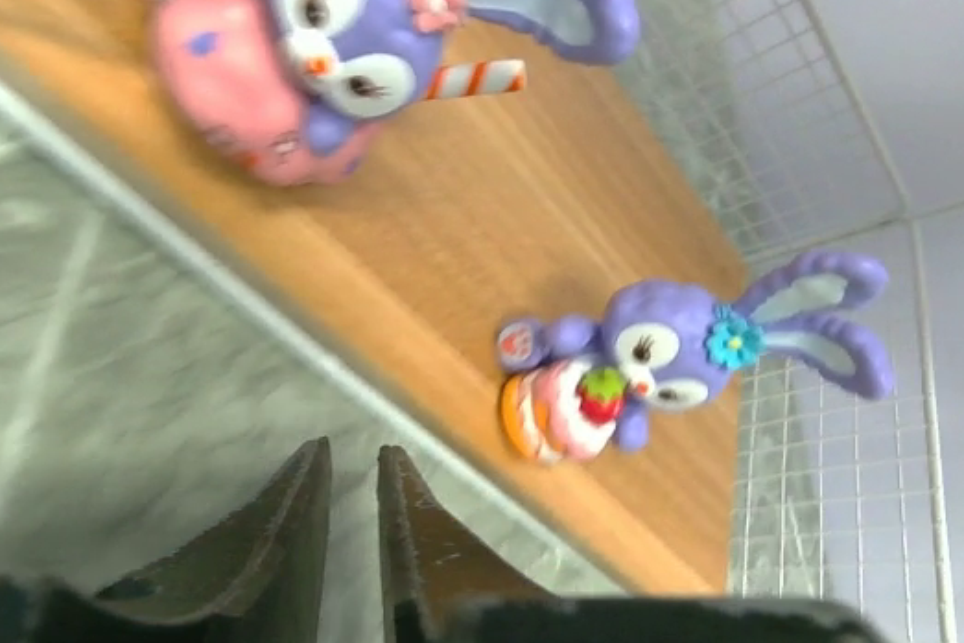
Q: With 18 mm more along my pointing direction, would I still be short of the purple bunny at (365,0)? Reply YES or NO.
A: YES.
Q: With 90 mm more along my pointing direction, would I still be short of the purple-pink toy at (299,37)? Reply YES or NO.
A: NO.
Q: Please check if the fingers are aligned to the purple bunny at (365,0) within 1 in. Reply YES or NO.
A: NO.
